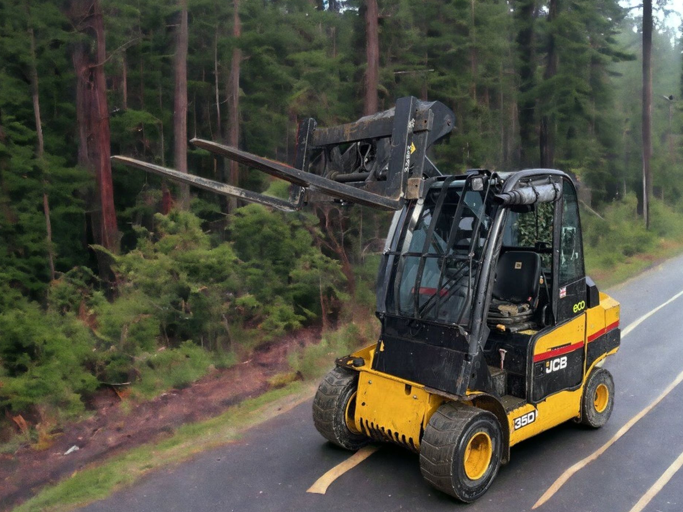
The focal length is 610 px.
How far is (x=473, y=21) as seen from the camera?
2008 cm

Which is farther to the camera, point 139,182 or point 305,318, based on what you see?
point 139,182

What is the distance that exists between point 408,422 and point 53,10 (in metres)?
18.7

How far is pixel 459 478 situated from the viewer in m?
5.39

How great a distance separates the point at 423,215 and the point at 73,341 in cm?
710

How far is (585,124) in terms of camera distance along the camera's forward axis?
2664 cm

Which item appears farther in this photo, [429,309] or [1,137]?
[1,137]

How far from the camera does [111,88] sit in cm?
2586

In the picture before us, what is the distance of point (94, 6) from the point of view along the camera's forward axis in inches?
726

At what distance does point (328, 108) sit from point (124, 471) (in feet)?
37.4

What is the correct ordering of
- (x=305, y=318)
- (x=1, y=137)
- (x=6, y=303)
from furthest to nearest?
1. (x=1, y=137)
2. (x=6, y=303)
3. (x=305, y=318)

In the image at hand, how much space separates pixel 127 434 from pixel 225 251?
14.4 feet

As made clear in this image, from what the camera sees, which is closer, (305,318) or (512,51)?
(305,318)

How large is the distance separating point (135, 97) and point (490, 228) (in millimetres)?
24578

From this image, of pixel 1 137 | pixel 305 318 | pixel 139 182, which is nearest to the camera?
pixel 305 318

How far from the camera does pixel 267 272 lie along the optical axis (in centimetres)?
1235

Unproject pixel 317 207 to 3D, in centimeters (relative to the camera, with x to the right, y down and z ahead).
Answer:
(-54, -111, 1391)

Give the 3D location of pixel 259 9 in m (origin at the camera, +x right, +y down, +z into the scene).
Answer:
(-3.11, -9.34, 23.16)

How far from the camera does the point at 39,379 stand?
919 cm

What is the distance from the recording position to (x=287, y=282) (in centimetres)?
1262

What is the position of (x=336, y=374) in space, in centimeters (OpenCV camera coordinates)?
(-5, 128, 660)

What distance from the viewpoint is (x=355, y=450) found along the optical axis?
669 cm

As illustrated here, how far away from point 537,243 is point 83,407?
22.3 ft
